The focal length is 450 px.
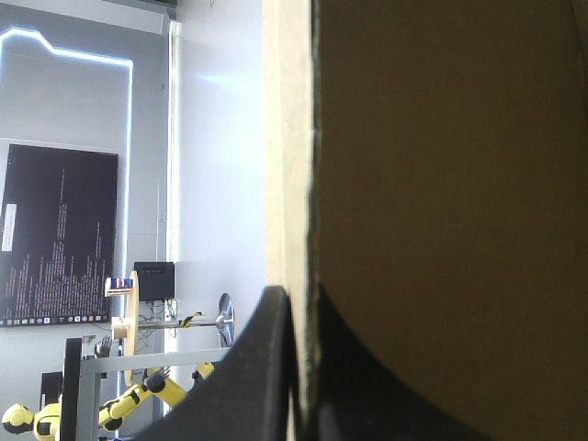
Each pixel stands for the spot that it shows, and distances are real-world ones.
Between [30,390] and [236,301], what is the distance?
6.308 feet

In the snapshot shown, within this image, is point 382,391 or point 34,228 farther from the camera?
point 34,228

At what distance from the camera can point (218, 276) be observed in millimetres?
2566

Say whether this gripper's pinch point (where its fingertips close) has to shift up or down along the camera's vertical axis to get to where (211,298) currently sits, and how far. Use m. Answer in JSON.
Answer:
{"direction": "down", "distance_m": 0.553}

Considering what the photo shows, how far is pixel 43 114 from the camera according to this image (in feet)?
11.680

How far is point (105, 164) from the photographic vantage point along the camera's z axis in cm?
365.8

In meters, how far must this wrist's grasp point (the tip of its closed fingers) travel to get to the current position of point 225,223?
2.393

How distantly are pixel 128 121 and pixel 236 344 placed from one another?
4.021m

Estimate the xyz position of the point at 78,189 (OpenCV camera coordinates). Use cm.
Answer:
(-163.7, -6.4, 354.0)

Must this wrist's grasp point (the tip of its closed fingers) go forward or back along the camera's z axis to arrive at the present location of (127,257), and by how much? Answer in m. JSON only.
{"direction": "forward", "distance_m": 3.483}

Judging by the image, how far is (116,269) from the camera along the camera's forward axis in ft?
11.618

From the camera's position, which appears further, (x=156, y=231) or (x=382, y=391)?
(x=156, y=231)

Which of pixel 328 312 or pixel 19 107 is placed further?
pixel 19 107

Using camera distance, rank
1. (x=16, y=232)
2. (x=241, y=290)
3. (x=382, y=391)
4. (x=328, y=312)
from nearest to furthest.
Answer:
1. (x=382, y=391)
2. (x=328, y=312)
3. (x=241, y=290)
4. (x=16, y=232)

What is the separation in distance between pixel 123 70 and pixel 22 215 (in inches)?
56.27

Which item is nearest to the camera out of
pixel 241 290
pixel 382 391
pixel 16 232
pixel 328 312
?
pixel 382 391

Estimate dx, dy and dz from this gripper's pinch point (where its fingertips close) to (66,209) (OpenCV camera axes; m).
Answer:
(-1.699, 0.053, 3.359)

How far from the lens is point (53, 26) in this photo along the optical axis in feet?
12.188

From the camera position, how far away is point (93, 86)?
147.81 inches

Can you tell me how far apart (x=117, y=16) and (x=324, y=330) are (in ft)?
14.270

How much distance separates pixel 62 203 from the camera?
3.473 m

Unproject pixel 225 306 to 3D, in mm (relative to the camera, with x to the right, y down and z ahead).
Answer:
(-347, 584, 2443)

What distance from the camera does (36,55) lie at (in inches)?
142.52

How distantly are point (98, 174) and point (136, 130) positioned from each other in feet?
1.583

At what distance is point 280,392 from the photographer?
0.242ft

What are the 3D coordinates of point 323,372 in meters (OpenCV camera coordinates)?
(0.006, 0.029, 0.076)

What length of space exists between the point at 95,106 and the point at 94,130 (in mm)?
205
